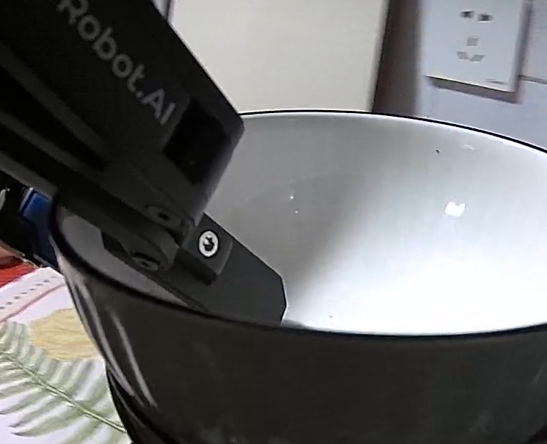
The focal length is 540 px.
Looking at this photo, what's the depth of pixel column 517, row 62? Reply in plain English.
It's roughly 44.4 centimetres from the lens.
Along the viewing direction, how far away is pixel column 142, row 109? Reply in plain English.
Close to 6.9 centimetres.
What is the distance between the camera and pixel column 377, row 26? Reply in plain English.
47.9 centimetres from the camera.
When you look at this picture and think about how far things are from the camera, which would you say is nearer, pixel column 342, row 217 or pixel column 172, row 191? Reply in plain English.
Pixel column 172, row 191, it seems.
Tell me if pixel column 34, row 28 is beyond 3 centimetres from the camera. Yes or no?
yes
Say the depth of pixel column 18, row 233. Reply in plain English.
I'd estimate 13.2 centimetres.
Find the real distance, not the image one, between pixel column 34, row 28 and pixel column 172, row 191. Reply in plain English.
I get 3.1 centimetres.
